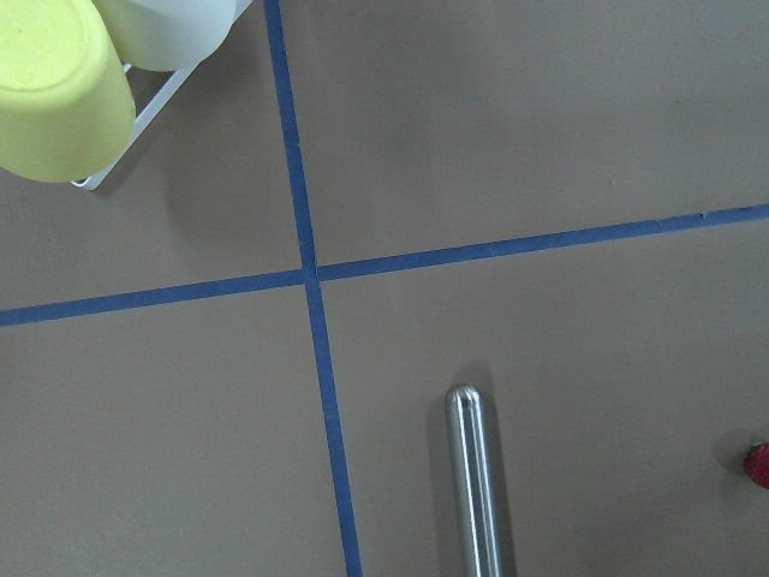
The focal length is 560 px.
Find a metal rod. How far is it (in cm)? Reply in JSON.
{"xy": [474, 492], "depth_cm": 35.9}
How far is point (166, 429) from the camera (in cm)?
35.6
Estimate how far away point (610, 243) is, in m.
0.372
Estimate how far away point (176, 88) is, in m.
0.347
